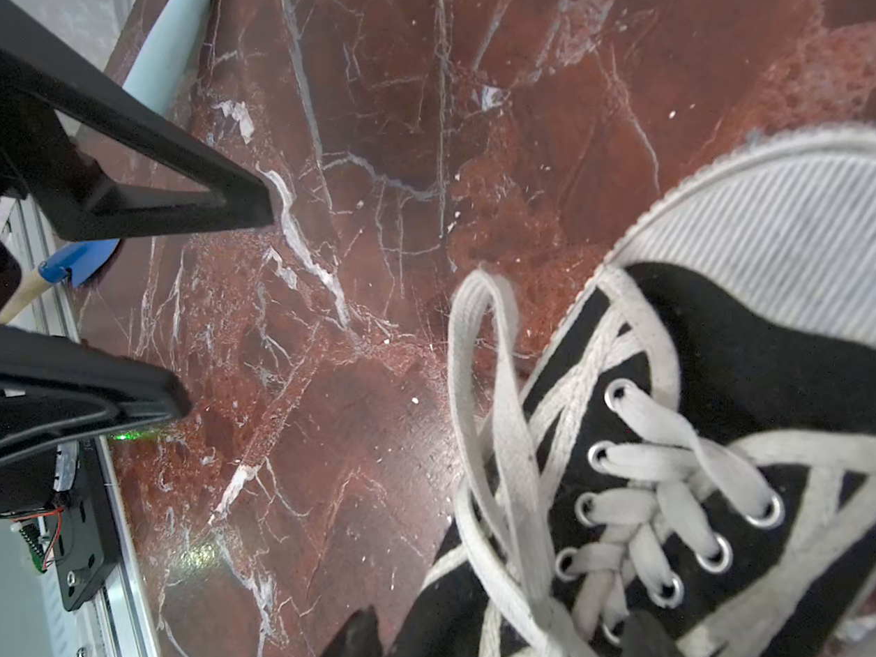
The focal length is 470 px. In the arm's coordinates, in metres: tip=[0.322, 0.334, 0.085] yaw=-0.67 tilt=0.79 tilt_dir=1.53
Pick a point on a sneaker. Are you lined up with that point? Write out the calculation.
Sneaker: at (741, 428)
Where the gripper would land if it went straight down: (539, 598)
Gap right in the picture ≈ 0.046 m
Gap up in the picture ≈ 0.039 m
Picture right, in the arm's axes = (cos(yaw), sin(yaw)) = (cos(-0.67), sin(-0.67)) = (0.784, -0.621)
Picture up, in the arm's axes = (-sin(yaw), cos(yaw)) = (0.621, 0.784)
Move = gap right × picture right + gap up × picture up = 0.046 × (0.784, -0.621) + 0.039 × (0.621, 0.784) = (0.060, 0.002) m
Goal = tip + move = (0.322, 0.334) + (0.060, 0.002) = (0.382, 0.336) m
Length of the move = √(0.060² + 0.002²) = 0.060 m
Lined up (within 0.02 m)? 0.060 ≥ 0.02, so no
